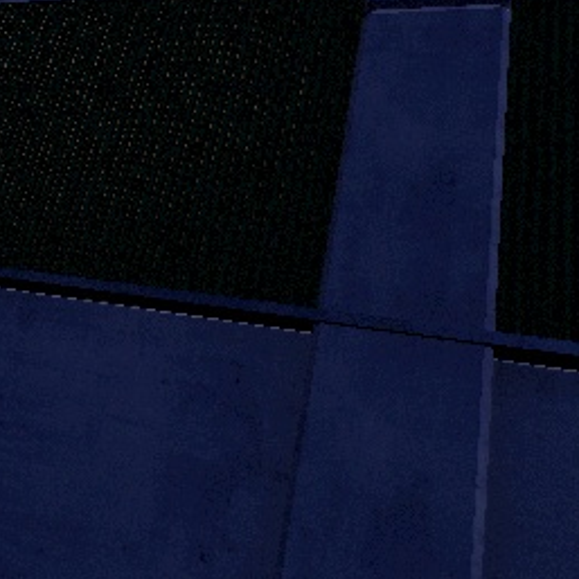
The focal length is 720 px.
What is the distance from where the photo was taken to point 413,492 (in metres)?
4.24

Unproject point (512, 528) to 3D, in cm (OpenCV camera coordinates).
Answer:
(108, 119, 431)

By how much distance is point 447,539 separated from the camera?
4.14 m

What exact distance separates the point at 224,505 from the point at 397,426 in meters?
1.14

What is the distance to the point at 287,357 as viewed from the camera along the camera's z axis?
483 centimetres

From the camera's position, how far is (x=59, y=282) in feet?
16.5

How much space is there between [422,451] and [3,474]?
2.72m

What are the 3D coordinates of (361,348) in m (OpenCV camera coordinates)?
(0.38, 0.31, 4.55)

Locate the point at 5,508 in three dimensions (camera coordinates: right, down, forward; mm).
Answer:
(-1911, 1448, 4776)

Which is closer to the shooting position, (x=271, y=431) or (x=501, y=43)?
(x=271, y=431)

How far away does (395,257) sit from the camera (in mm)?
4714

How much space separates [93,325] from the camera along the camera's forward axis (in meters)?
5.15

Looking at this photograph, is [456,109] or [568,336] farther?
[456,109]

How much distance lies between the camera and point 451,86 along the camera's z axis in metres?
5.08

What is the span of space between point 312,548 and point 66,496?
1.63 meters

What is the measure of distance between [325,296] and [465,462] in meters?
1.17

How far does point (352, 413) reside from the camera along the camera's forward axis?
443 cm

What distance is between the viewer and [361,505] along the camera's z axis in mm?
4253

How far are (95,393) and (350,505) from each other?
5.97 ft

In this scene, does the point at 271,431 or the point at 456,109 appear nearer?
the point at 271,431

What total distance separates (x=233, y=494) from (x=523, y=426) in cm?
167
